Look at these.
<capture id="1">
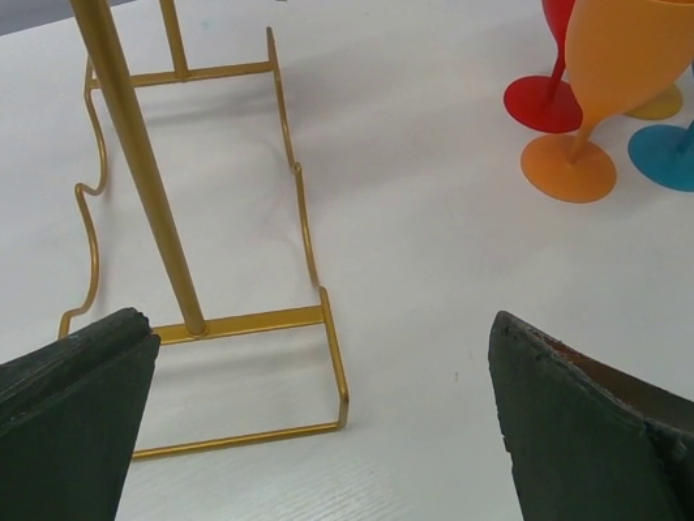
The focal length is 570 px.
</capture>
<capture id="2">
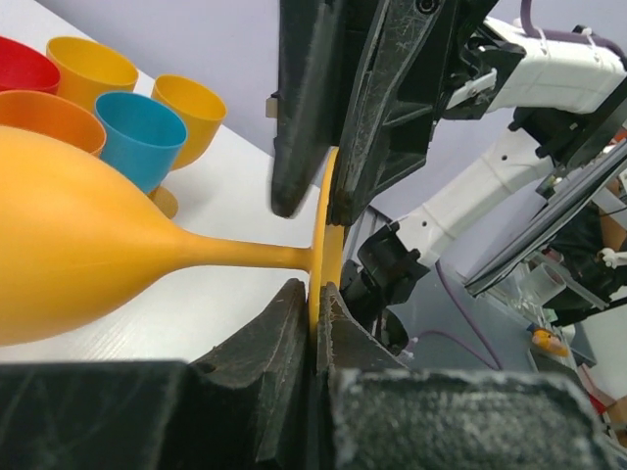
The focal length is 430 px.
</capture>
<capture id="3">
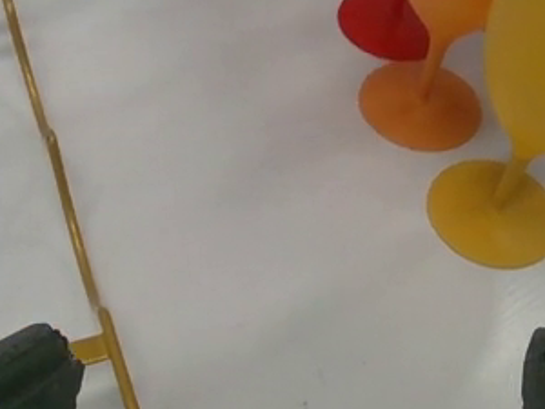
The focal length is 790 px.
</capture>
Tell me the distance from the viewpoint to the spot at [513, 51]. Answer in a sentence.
In camera coordinates, the spot at [513, 51] has a depth of 31.7cm.

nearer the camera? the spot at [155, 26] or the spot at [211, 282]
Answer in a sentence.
Comparing the spot at [155, 26] with the spot at [211, 282], the nearer to the camera is the spot at [211, 282].

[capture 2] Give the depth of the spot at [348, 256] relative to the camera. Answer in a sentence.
Relative to the camera, the spot at [348, 256] sits at a depth of 73.5cm.

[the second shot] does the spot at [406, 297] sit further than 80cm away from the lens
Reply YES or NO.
NO

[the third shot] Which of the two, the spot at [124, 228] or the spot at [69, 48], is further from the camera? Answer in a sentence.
Looking at the spot at [124, 228] and the spot at [69, 48], the one further back is the spot at [69, 48].

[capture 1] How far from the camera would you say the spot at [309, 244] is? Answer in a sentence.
Seen from the camera, the spot at [309, 244] lies at a depth of 40.6cm.

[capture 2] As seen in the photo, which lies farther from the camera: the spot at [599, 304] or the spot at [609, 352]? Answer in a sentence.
Measured from the camera, the farther of the spot at [599, 304] and the spot at [609, 352] is the spot at [609, 352].

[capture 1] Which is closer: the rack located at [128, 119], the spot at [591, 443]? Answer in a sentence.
Between the spot at [591, 443] and the rack located at [128, 119], the nearer to the camera turns out to be the spot at [591, 443].

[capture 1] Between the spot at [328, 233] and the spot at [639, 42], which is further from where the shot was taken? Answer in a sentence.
Of the spot at [639, 42] and the spot at [328, 233], the camera is farther from the spot at [328, 233].

